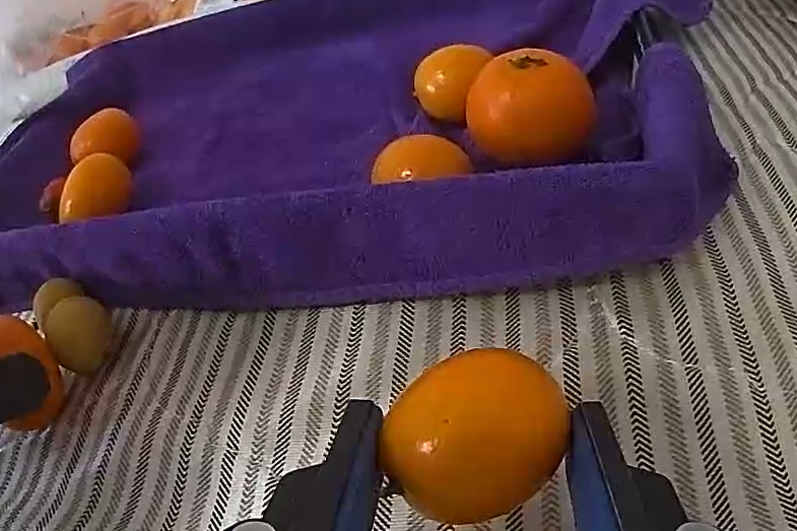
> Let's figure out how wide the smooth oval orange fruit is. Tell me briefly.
I'd put it at 0.034 m.
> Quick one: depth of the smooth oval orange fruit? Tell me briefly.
Approximately 0.104 m.
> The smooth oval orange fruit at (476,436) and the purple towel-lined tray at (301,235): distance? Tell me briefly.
That's roughly 0.100 m.
